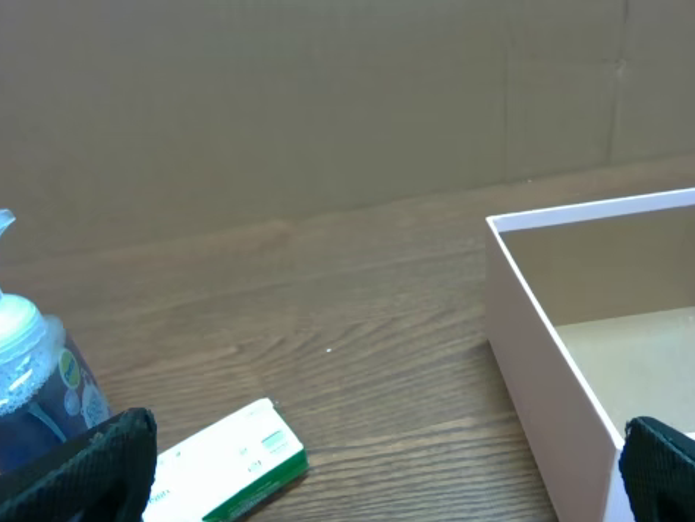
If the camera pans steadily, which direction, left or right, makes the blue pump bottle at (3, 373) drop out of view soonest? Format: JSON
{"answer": "right"}
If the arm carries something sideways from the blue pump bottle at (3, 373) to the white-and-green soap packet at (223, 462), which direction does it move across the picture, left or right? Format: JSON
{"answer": "right"}
